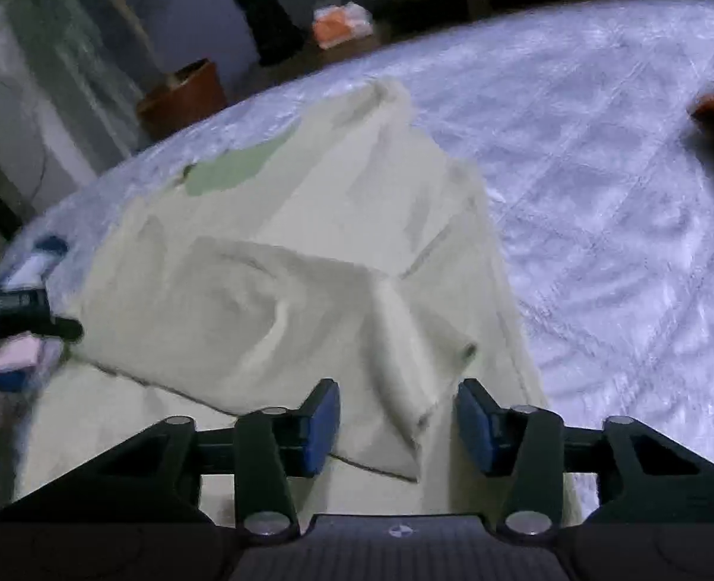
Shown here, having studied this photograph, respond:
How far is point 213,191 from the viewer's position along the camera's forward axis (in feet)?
1.161

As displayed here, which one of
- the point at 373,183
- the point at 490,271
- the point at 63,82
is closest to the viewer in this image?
the point at 490,271

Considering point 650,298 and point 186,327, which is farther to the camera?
point 186,327

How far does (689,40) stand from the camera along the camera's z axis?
0.261 metres

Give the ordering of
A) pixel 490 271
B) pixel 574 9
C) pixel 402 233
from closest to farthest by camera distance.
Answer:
1. pixel 490 271
2. pixel 402 233
3. pixel 574 9

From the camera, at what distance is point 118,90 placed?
3.488 ft

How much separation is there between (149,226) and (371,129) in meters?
0.214

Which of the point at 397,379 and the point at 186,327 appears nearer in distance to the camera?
the point at 397,379

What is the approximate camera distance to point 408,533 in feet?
0.180

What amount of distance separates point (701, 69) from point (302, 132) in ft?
1.110

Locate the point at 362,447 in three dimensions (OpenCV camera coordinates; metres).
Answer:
(0.001, 0.060, 0.164)

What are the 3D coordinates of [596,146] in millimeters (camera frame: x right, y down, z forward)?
(140, -86, 223)

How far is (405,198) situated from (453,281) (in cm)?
7.5

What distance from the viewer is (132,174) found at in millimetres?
504

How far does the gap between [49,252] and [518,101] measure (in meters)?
0.526

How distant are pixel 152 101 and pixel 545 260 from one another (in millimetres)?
1159

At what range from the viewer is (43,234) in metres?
0.562

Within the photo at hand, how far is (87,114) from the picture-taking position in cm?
102.2

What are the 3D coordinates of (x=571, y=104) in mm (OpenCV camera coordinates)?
(143, -127, 256)

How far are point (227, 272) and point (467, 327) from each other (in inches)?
6.35

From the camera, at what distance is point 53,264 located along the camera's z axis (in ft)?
1.493

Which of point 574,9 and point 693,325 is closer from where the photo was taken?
point 693,325

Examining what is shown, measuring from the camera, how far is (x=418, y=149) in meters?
0.280
